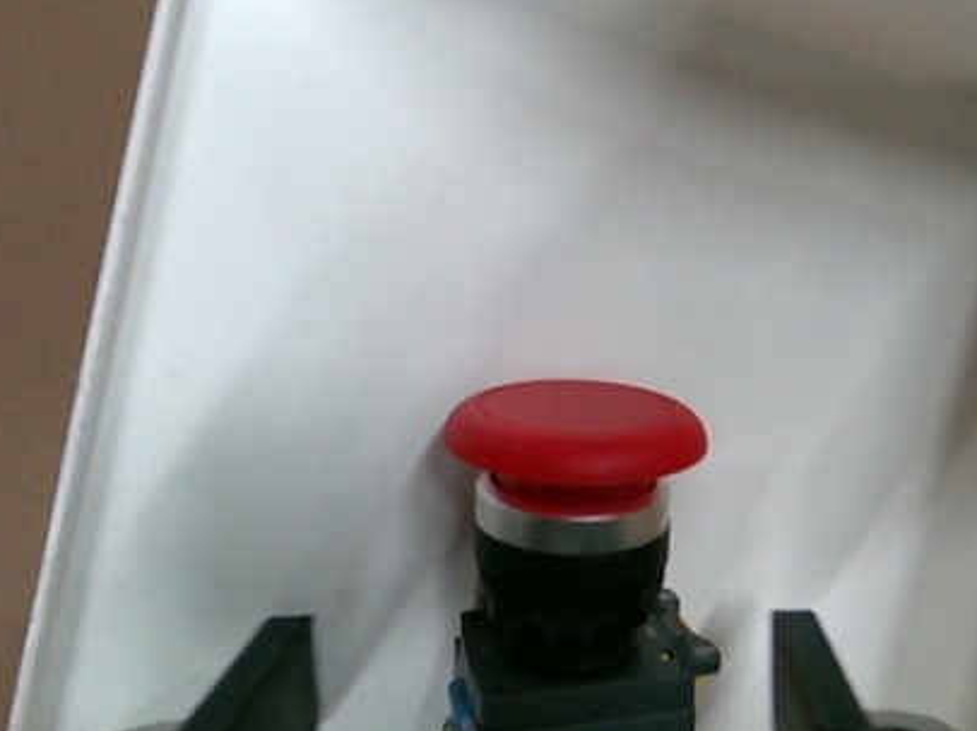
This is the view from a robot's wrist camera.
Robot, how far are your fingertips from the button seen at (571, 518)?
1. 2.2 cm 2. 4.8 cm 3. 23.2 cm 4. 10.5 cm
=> 2. 4.8 cm
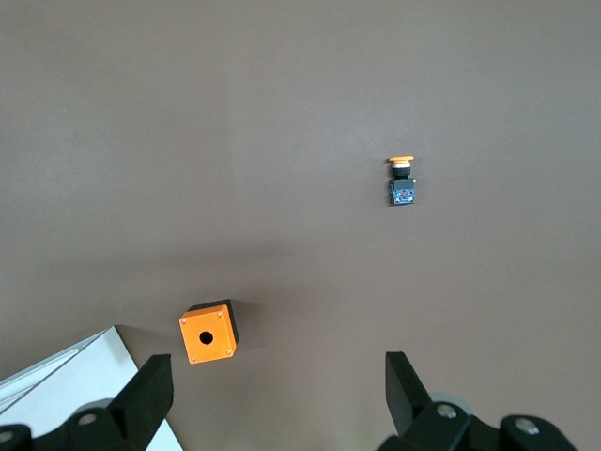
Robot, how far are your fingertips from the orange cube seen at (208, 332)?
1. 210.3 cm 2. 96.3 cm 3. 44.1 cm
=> 3. 44.1 cm
